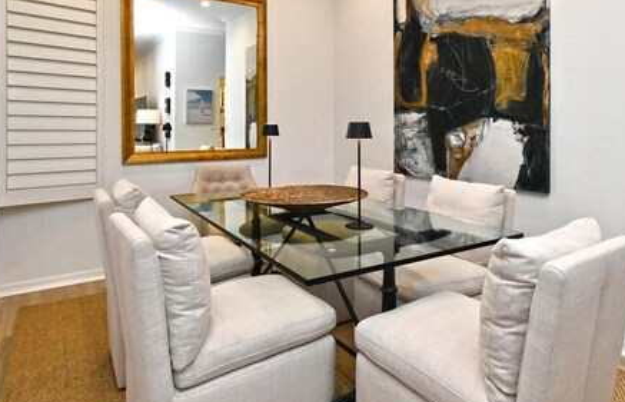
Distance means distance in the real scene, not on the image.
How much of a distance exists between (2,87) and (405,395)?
328 cm

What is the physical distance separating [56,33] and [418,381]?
340 centimetres

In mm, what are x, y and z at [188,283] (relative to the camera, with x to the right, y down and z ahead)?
(-376, 250, 1452)

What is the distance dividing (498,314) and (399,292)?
95 cm

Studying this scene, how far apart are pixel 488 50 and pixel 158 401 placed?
107 inches

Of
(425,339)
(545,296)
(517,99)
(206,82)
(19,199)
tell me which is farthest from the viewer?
(206,82)

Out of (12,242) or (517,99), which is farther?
(12,242)

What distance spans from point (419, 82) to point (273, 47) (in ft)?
5.22

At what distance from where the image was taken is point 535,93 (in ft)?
8.72

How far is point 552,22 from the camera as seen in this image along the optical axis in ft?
8.37

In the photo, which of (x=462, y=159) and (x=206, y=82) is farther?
(x=206, y=82)

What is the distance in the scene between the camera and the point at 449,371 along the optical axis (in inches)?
51.3

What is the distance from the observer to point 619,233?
7.69 feet

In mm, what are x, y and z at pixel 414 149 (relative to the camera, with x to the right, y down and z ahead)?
(836, -424, 3656)

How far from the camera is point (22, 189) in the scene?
3.34 meters

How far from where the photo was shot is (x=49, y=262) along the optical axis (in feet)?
11.9

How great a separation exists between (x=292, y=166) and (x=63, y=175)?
197 centimetres

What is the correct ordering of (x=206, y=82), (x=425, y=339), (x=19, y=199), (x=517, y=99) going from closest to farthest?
(x=425, y=339) < (x=517, y=99) < (x=19, y=199) < (x=206, y=82)

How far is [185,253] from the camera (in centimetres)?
145

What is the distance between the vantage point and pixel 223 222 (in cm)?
242

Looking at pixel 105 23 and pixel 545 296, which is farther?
pixel 105 23

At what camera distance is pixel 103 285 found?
3655mm

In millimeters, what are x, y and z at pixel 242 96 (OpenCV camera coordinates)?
(-650, -988, 4288)
